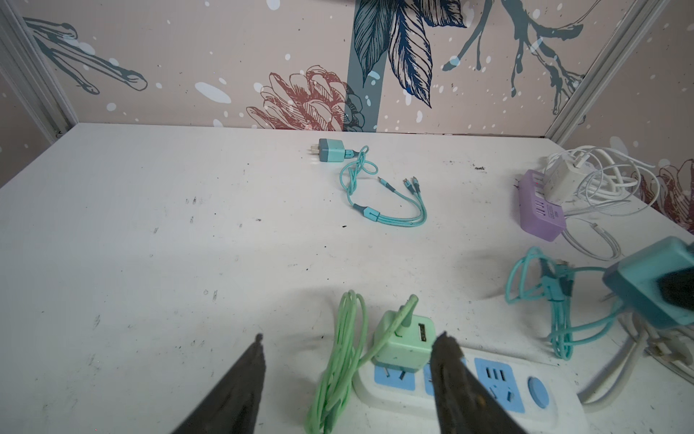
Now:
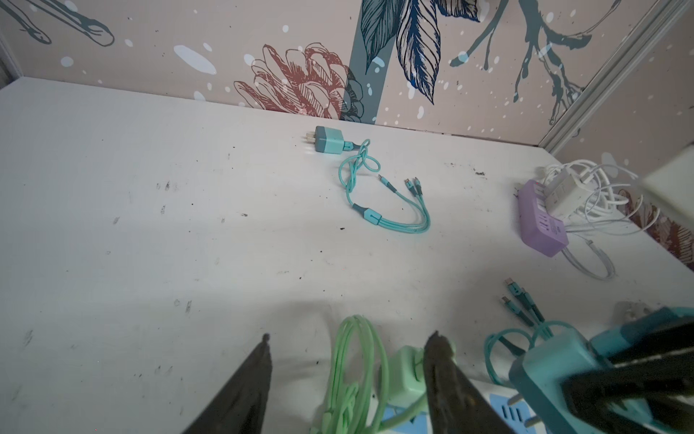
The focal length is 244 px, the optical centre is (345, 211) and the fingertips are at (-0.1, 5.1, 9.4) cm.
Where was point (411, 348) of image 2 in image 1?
[393, 312]
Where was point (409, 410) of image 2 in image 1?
[399, 369]
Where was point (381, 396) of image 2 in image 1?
[372, 355]
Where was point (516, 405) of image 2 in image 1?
[499, 366]
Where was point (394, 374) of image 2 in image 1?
[379, 334]
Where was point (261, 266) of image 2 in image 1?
[273, 261]
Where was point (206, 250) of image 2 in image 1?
[227, 250]
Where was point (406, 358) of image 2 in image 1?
[388, 319]
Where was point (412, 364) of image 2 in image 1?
[392, 323]
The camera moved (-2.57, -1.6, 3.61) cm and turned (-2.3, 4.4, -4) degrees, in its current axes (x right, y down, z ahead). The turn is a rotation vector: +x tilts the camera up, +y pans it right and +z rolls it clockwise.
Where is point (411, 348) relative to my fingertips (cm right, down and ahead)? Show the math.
Match in image 1: (393, 312)
Lens distortion: small
Without the rotation = (393, 312) rotated by (2.3, -4.4, 4) degrees = (367, 302)
Parallax in y = 302 - 348 = -46 px
Pixels from centre = 302 - 211 = 91 px
Depth = (focal length * move down - pixels from centre * move ahead) / parallax = (244 * (-1.6) - 91 * 3.61) / (-46) = (-390.4 - 328.51) / (-46) = -718.91 / (-46) = 15.6 cm
Right of the camera: about 4.2 cm
Down from the camera: about 8.2 cm
Offset = (right, down, depth) - fingertips = (4.2, 8.2, 15.6) - (-0.1, 5.1, 9.4) = (4.3, 3.1, 6.2) cm
Would closing now pinch that exact spot? no
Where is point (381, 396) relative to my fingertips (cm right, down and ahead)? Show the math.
Match in image 1: (372, 355)
Lens distortion: small
Without the rotation = (372, 355) rotated by (2.3, -4.4, 4) degrees = (343, 342)
Parallax in y = 342 - 396 = -54 px
Pixels from centre = 342 - 211 = 131 px
Depth = (focal length * move down - pixels from centre * move ahead) / parallax = (244 * (-1.6) - 131 * 3.61) / (-54) = (-390.4 - 472.91) / (-54) = -863.31 / (-54) = 16.0 cm
Right of the camera: about 2.3 cm
Down from the camera: about 11.3 cm
Offset = (right, down, depth) - fingertips = (2.3, 11.3, 16.0) - (-0.1, 5.1, 9.4) = (2.4, 6.2, 6.6) cm
Would closing now pinch that exact spot? no
